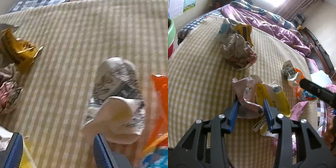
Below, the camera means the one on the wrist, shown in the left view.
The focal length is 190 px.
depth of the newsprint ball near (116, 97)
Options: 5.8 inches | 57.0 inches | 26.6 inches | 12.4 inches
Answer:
5.8 inches
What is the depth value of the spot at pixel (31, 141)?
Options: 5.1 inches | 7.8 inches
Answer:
7.8 inches
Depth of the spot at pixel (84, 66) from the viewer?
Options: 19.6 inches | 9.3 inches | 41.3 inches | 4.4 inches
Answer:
9.3 inches
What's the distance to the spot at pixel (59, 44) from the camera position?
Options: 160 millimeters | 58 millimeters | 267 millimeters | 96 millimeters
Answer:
267 millimeters
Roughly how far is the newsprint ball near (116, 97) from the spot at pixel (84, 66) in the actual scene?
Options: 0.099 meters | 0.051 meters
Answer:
0.099 meters
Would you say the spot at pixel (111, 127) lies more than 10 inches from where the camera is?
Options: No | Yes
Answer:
No
